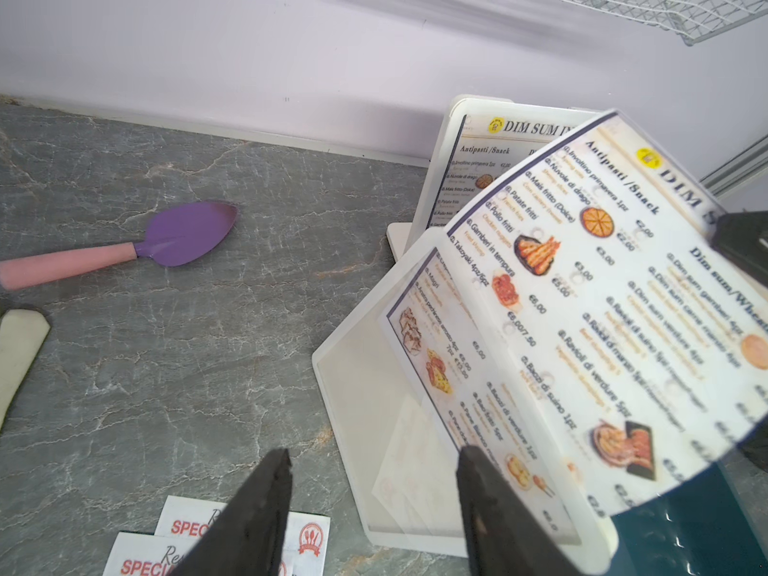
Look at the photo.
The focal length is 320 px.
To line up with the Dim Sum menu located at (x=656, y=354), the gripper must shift right.
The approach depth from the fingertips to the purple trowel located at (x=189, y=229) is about 299 millimetres.
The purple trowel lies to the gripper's left.
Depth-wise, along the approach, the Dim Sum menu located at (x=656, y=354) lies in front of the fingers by 53 millimetres.
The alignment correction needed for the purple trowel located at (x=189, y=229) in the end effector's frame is 206 millimetres to the left and 28 millimetres down.
